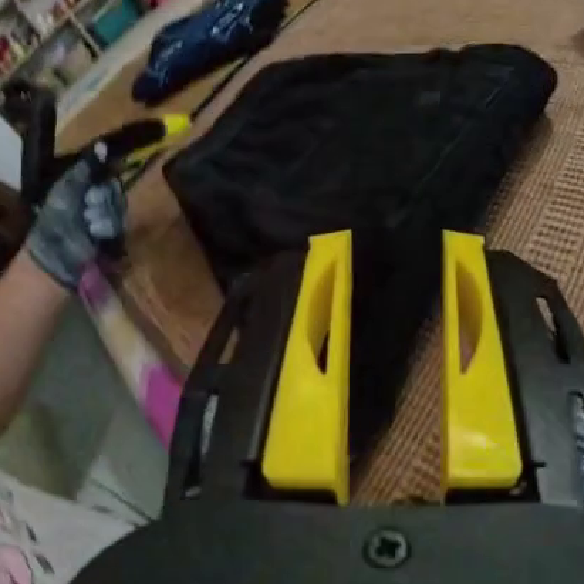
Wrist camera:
(1) Now determine: the spot at (63, 85) or the spot at (142, 191), which is farther from the camera?
Solution: spot at (63, 85)
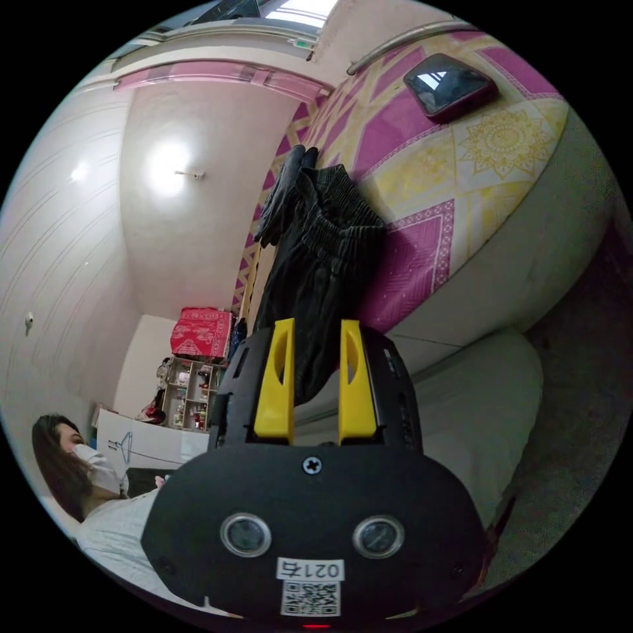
(2) Now determine: the spot at (175, 300) or the spot at (213, 210), which is farther from the camera?
Solution: spot at (175, 300)
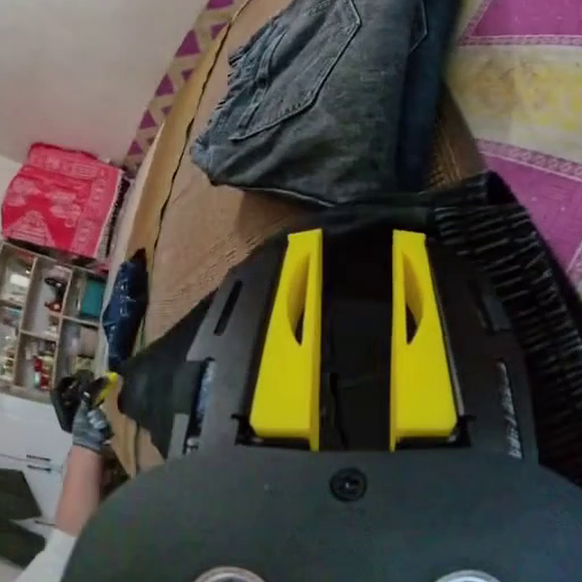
(3) Now determine: the spot at (572, 149) or the spot at (478, 1), which is farther from the camera?
Solution: spot at (478, 1)
